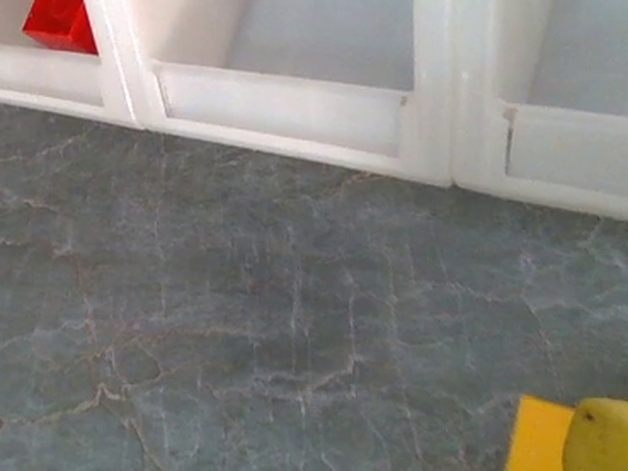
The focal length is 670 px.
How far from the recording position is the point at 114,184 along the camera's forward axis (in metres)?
0.287

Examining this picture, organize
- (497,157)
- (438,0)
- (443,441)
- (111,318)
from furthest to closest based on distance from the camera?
(111,318)
(443,441)
(497,157)
(438,0)

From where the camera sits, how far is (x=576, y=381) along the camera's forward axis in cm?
20.6

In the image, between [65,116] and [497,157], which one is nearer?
[497,157]

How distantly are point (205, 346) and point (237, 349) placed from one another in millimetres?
14

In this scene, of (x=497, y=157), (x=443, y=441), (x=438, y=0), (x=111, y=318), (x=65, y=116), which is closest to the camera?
(x=438, y=0)

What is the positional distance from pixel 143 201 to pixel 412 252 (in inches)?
4.62

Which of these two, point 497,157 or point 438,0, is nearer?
point 438,0

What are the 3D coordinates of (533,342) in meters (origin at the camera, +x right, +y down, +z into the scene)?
(0.065, 0.032, 0.212)

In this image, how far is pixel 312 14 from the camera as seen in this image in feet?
0.872

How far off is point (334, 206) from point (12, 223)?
16.3 centimetres

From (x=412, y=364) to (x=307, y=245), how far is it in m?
0.056

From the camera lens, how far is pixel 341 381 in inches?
9.08

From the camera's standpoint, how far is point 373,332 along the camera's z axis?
0.230 metres

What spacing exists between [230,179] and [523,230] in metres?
0.111

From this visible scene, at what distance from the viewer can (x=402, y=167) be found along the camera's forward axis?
0.206 m

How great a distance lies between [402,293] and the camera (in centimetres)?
23.0

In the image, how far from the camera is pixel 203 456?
243 millimetres

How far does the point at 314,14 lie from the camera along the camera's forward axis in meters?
0.265

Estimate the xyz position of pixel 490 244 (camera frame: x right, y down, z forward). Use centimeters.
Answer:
(5.6, 0.2, 22.3)

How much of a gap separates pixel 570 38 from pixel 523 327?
9.6 centimetres

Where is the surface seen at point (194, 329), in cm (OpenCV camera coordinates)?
(-4.6, 3.6, 25.6)
